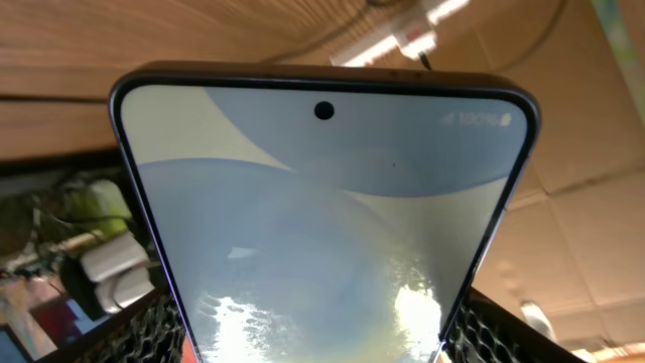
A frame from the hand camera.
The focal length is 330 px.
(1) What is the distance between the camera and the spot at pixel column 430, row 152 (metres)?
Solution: 0.062 metres
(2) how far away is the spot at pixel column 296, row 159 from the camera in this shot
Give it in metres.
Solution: 0.063 metres
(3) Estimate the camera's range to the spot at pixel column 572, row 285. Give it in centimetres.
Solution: 81.2 centimetres
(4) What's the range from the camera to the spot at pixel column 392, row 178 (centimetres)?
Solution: 6.5 centimetres
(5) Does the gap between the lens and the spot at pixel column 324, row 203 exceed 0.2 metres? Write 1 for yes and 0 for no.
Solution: 0
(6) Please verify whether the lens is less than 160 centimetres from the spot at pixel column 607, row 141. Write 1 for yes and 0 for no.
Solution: 1
